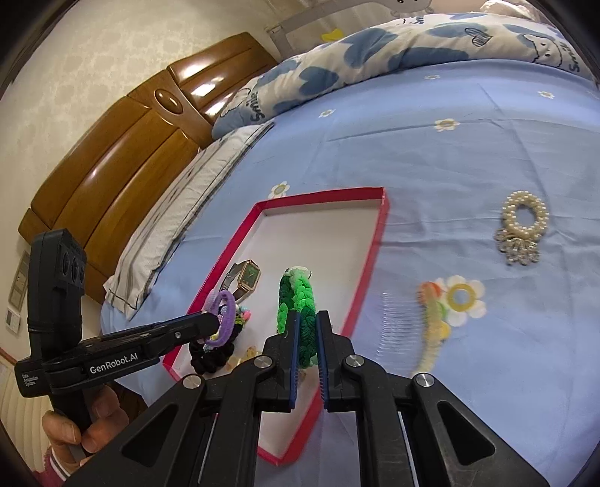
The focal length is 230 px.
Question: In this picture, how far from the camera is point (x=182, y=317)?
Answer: about 16.6 centimeters

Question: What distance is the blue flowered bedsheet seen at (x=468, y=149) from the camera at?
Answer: about 23.2 centimeters

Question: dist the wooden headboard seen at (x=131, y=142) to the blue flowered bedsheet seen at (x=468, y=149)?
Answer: about 111.0 centimeters

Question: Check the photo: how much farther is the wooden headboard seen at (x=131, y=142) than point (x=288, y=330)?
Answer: about 58.0 centimeters

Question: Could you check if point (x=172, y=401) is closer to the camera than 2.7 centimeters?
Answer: nope

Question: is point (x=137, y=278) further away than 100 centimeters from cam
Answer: nope

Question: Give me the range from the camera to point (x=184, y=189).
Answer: about 57.4 centimeters

